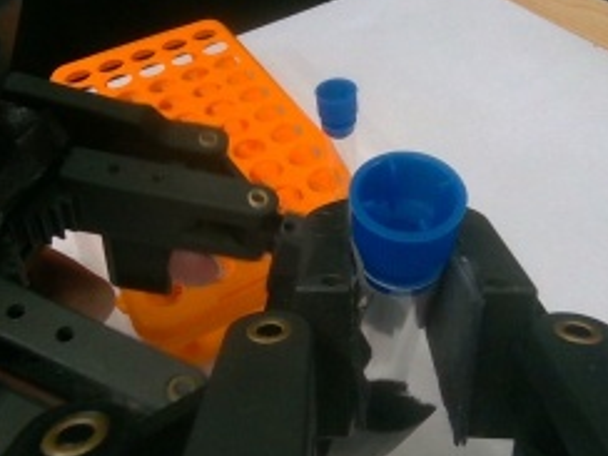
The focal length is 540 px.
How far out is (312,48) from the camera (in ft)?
1.469

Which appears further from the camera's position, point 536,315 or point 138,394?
point 138,394

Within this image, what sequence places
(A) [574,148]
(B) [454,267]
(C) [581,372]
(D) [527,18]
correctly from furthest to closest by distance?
(D) [527,18] > (A) [574,148] > (B) [454,267] > (C) [581,372]

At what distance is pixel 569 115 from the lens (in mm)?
352

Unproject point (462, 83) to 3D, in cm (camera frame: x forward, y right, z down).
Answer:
(39.1, 11.7, -10.7)

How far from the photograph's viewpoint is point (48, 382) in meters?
0.102

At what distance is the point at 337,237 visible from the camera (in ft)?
0.301

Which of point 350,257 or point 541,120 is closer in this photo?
point 350,257

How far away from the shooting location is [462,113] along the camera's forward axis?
1.208 feet

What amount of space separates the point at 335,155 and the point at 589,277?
0.149 metres

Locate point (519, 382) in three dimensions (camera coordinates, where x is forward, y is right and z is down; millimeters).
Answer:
(75, 31, 22)

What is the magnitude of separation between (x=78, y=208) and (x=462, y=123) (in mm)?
289

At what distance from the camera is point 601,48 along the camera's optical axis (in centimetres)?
40.0

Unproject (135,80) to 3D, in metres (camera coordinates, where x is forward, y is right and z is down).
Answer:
(0.355, -0.108, -0.095)

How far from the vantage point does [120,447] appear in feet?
0.184

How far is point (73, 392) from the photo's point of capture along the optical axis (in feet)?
0.340

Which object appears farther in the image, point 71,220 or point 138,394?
point 71,220

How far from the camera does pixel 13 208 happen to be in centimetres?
12.2

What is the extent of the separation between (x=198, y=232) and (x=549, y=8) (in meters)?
0.470

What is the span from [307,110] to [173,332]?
0.214 meters

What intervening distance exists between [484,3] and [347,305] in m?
0.466

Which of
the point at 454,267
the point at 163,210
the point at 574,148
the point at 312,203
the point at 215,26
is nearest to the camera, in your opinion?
the point at 454,267

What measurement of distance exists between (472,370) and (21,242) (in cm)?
10.7
